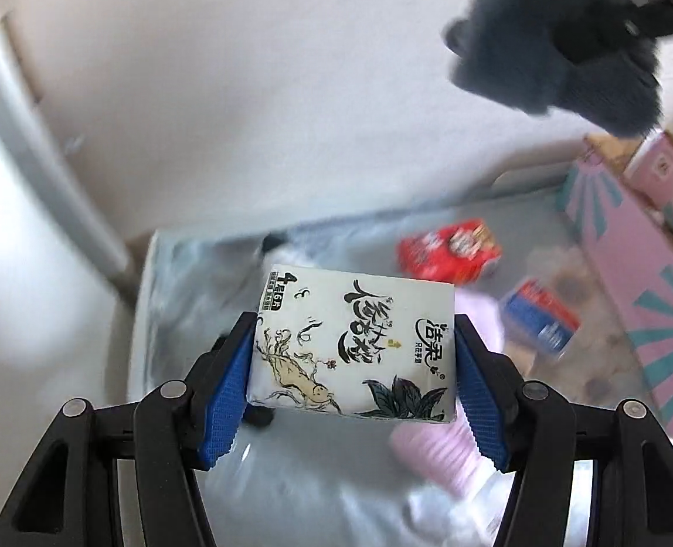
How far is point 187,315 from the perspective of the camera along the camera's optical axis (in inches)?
13.37

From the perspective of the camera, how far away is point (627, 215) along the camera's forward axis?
0.831 feet

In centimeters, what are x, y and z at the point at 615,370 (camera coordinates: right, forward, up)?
(26.2, 25.8, -9.8)

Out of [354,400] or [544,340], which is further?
[544,340]

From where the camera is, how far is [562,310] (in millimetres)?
282

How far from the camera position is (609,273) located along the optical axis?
28.7 centimetres

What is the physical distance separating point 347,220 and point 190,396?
1.053ft

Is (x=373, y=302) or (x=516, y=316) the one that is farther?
(x=516, y=316)

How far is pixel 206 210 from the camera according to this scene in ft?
1.157

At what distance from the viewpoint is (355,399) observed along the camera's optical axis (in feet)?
0.330

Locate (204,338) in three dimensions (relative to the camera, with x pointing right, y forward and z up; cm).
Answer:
(-12.7, 32.6, -6.3)

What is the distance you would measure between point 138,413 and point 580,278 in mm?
384

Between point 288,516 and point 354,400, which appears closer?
point 354,400

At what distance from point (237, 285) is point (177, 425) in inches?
11.41

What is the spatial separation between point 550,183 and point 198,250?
0.419 metres

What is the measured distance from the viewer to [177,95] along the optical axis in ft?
0.801

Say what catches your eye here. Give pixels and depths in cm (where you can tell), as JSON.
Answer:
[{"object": "tissue pack", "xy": [353, 348], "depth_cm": 10.8}, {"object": "table", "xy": [297, 503], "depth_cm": 24.5}, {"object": "red box", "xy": [449, 251], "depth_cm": 32.0}, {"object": "pink carton", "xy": [672, 292]}]

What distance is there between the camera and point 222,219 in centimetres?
36.7
